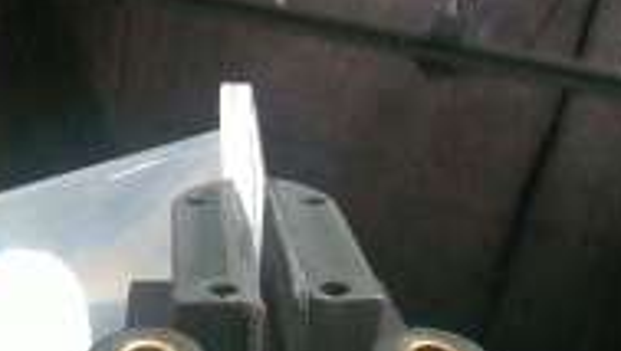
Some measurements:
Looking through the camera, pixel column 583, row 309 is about 1.2 metres away.
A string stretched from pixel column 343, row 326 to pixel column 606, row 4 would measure 1.1 metres.
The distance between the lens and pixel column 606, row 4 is 1.1 metres.
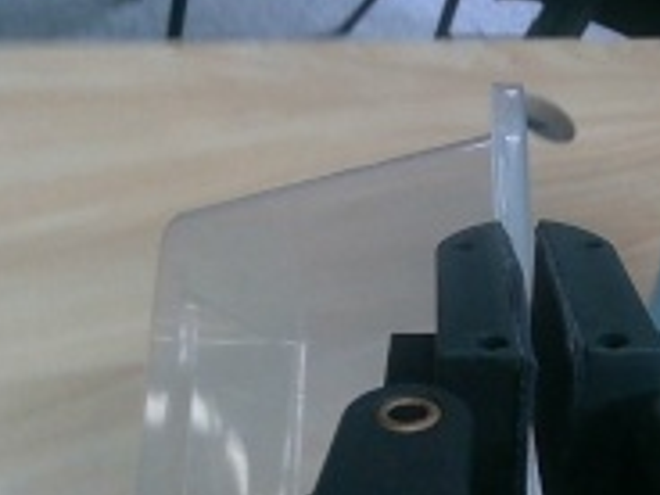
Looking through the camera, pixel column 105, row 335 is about 0.3 metres away.
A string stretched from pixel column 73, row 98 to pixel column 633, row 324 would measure 0.4 metres.
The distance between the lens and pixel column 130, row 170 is 0.4 metres.
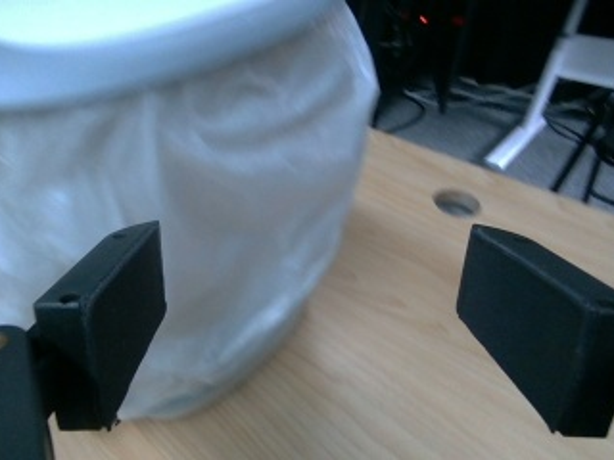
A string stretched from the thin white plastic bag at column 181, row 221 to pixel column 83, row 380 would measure 0.1 metres.
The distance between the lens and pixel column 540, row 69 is 2.0 metres.
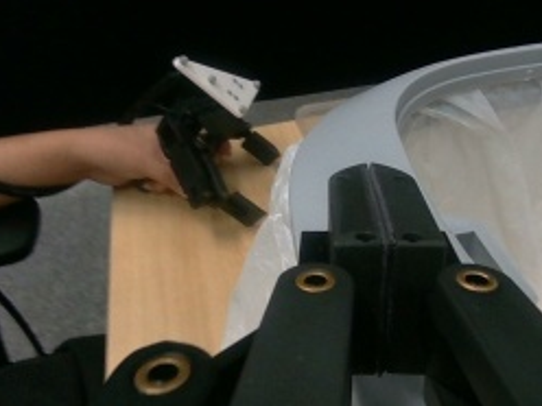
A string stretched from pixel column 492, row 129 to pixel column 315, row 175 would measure 0.1 metres.
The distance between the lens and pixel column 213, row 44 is 0.9 metres.
